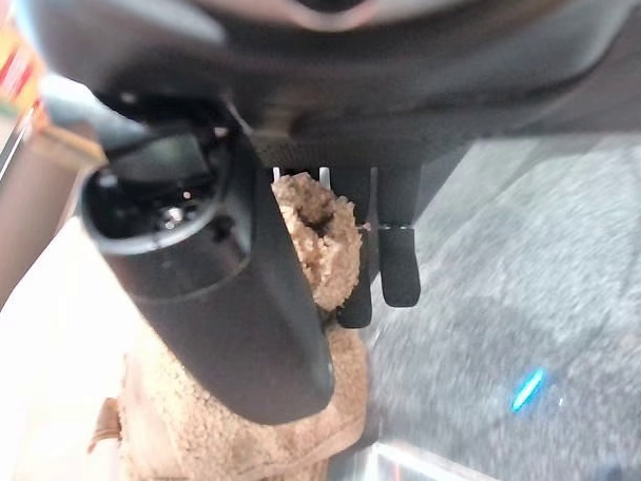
(1) Determine the additional camera distance of the spot at <633, 79> over the spot at <292, 142>. A rough figure will do.
Solution: 7 cm.
(2) Please tell me the depth of the spot at <288, 154> as seen from the camera. A rough figure will do.
Solution: 8 cm.
(3) Where along the depth axis is the spot at <225, 350>, counting from the camera? A rough figure will do.
Solution: 7 cm.
(4) How far off is the spot at <226, 374> from whoever took this picture? A rough figure will do.
Solution: 7 cm.
(5) Quick one: depth of the spot at <554, 39>? A rough figure will do.
Solution: 4 cm.
(6) If I'm looking through this camera, how far away is the spot at <535, 80>? A rough figure will do.
Solution: 5 cm.
